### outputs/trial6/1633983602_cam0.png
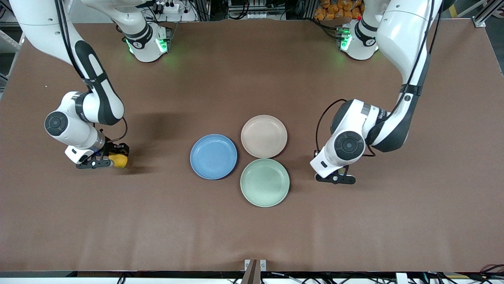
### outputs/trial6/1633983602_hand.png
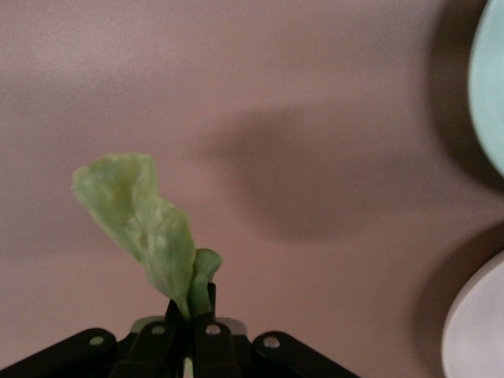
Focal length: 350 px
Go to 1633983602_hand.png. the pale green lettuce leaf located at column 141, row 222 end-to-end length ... 0.064 m.
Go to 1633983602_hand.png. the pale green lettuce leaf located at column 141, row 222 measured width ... 0.028 m.
